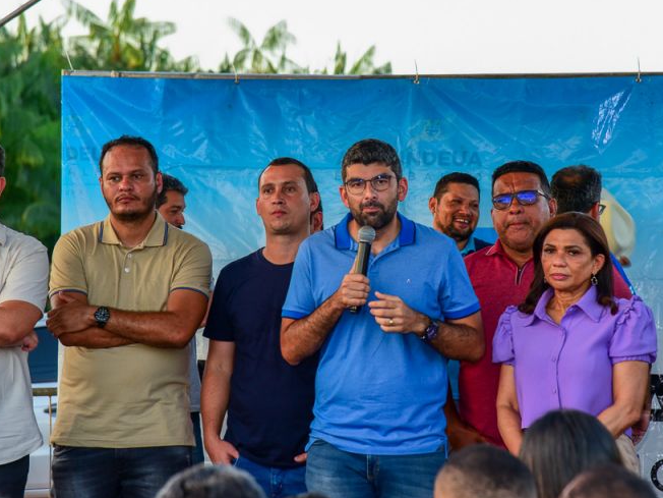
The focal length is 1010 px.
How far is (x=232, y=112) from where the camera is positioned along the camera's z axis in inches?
249

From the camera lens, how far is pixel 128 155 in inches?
184

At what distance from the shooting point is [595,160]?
623 centimetres

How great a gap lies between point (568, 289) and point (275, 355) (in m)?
1.28

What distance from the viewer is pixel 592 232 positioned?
424cm

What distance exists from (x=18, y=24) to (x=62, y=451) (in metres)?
23.6

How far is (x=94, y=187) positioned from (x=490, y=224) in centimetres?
248

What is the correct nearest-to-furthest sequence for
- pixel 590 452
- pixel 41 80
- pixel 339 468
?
pixel 590 452 → pixel 339 468 → pixel 41 80

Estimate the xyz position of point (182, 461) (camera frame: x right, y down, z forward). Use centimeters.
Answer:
(-65, 92, 440)

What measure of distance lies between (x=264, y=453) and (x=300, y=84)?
278 cm

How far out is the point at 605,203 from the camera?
6179 mm

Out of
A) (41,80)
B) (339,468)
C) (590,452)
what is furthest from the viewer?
(41,80)

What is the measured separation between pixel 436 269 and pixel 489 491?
1672mm

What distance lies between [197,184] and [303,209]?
1885 millimetres

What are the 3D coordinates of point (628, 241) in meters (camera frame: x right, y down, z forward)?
(1.83, -0.04, 6.24)

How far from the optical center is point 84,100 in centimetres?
627

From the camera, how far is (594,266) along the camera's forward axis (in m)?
4.24

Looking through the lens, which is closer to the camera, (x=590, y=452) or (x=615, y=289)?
(x=590, y=452)

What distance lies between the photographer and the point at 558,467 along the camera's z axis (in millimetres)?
2845

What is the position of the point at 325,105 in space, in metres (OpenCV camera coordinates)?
(-0.03, -0.90, 6.32)

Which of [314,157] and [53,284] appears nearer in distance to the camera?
[53,284]

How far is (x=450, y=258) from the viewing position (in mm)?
4130

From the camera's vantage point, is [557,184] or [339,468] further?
[557,184]
